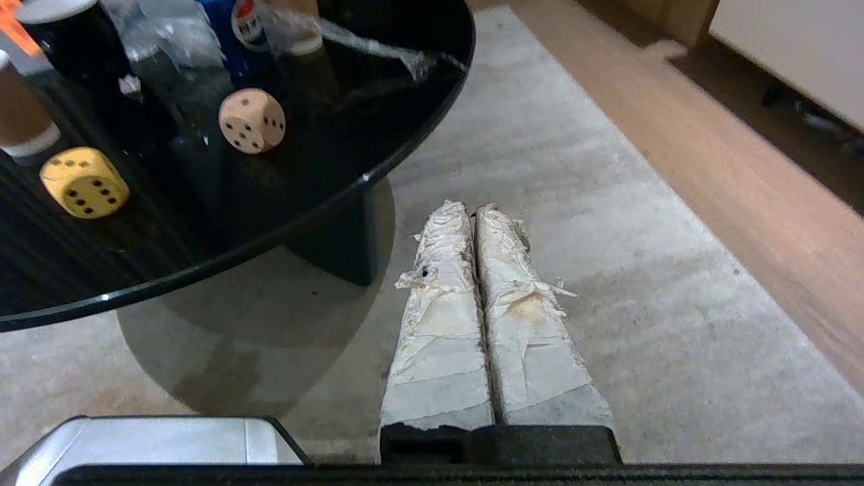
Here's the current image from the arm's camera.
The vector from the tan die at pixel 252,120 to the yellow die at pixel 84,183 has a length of 0.160 metres.
